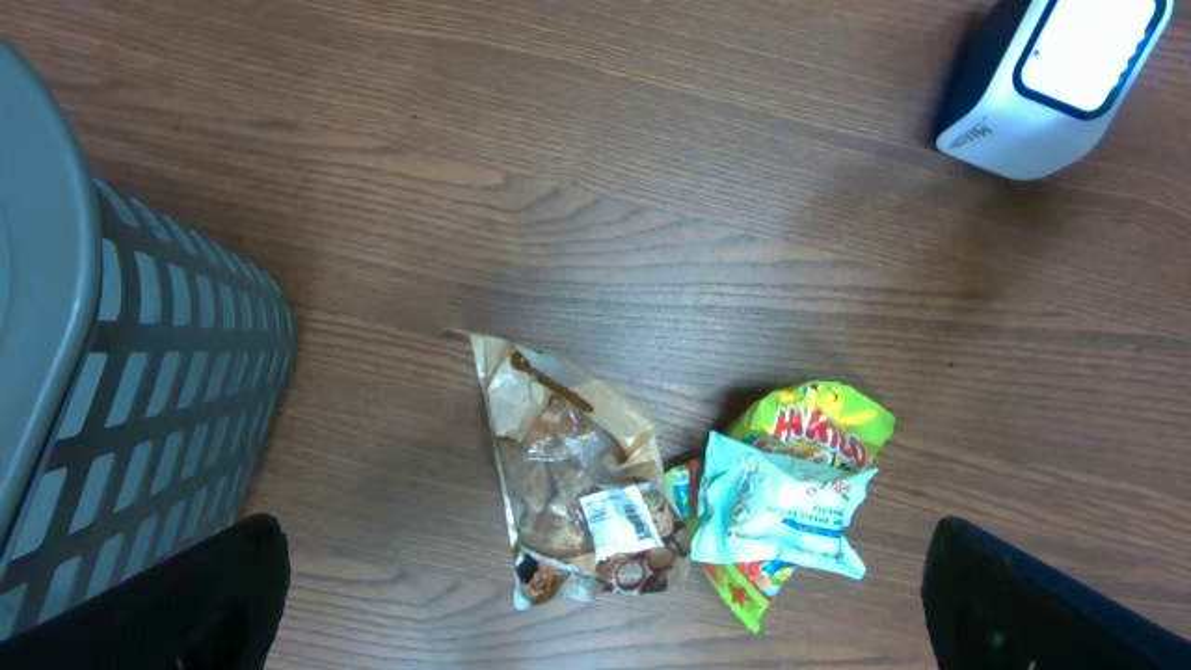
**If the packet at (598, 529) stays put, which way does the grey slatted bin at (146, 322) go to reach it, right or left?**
right

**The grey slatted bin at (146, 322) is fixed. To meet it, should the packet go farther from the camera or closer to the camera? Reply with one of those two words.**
closer

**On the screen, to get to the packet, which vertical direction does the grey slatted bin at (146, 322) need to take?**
down

